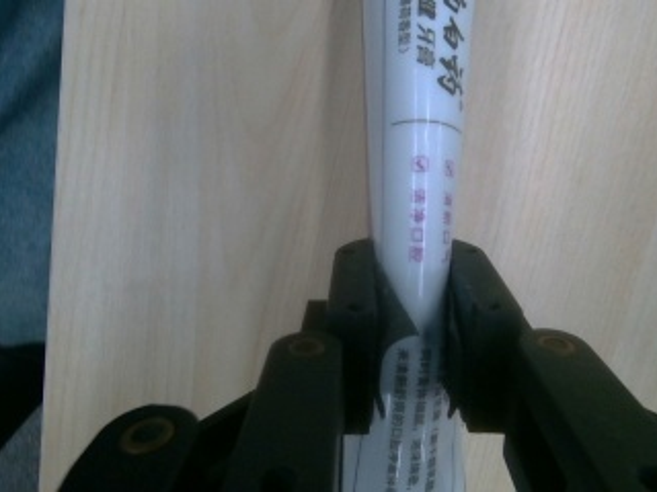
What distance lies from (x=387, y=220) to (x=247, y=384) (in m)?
0.105

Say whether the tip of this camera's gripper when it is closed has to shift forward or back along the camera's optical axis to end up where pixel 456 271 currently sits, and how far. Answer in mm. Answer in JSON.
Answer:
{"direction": "back", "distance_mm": 30}

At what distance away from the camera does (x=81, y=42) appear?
139 millimetres

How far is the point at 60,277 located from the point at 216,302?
0.177ft

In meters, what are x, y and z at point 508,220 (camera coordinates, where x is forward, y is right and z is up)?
(0.137, 0.057, 0.008)

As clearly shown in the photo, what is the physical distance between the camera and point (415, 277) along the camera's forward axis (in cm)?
7.8

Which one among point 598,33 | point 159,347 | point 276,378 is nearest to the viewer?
point 276,378

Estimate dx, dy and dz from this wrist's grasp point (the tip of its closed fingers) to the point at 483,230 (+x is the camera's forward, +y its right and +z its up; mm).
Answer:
(27, 31, 12)

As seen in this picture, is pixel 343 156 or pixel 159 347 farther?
pixel 159 347

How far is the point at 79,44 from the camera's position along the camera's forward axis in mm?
139

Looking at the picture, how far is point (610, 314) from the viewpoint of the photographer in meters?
0.140

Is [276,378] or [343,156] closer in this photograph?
[276,378]

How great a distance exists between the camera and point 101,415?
0.169m

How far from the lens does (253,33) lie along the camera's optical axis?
133 millimetres

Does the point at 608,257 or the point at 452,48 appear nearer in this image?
the point at 452,48

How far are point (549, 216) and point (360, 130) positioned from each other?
0.213ft

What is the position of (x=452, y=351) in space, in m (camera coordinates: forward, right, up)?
(0.077, 0.022, -0.019)

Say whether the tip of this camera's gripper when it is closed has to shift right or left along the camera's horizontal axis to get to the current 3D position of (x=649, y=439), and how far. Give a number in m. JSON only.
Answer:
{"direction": "right", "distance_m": 0.017}

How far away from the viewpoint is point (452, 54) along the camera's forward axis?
2.87 inches

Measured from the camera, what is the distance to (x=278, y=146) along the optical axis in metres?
0.140

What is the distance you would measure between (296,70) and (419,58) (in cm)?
7.0

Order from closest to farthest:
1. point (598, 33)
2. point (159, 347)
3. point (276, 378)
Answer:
1. point (276, 378)
2. point (598, 33)
3. point (159, 347)

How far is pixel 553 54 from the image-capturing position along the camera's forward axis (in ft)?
0.409

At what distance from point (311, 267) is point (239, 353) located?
0.041 m

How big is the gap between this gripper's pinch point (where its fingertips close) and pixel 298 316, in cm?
5.2

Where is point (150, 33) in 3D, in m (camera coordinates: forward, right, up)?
(0.136, -0.052, 0.063)

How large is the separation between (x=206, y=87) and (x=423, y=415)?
0.367 feet
